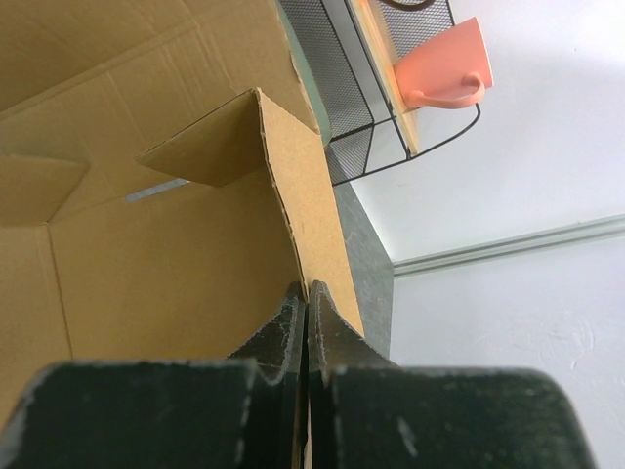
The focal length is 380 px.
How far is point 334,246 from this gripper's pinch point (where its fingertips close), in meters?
0.02

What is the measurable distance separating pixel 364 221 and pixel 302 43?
34.6 centimetres

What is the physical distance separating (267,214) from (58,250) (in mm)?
136

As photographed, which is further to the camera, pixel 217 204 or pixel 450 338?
pixel 450 338

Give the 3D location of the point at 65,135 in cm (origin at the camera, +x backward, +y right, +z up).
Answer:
(-20.5, -13.3, 5.4)

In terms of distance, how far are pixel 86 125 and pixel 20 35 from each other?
1.78 inches

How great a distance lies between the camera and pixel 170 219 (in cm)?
20.1

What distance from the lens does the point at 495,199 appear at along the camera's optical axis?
0.74 metres

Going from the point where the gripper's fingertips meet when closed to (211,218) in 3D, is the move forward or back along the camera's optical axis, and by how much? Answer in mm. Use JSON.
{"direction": "forward", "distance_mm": 45}

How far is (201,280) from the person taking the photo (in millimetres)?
196

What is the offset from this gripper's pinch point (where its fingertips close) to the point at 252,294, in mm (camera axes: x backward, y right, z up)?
(-38, -26, -8)

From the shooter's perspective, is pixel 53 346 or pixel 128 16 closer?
pixel 128 16

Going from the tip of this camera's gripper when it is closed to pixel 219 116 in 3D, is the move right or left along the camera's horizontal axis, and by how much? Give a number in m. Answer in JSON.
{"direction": "left", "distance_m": 0.029}

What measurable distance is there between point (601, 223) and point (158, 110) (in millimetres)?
823

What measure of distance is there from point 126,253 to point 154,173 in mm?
48

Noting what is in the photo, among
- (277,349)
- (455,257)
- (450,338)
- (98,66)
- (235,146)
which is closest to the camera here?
(277,349)

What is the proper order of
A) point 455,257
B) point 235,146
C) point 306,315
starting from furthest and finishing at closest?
point 455,257, point 235,146, point 306,315

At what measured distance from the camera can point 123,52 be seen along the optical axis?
18.6 centimetres

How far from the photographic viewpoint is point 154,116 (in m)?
0.19

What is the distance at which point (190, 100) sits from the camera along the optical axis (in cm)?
18.3

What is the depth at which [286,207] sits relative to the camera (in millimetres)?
126

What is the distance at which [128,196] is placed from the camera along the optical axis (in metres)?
0.20

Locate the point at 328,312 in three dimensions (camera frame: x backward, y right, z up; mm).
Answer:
(-107, 5, -22)

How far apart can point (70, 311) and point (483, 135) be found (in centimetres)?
66.1

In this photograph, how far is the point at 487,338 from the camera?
2.238ft

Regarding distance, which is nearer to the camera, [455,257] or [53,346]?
[53,346]

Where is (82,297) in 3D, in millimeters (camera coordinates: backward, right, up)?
(-219, -132, -36)
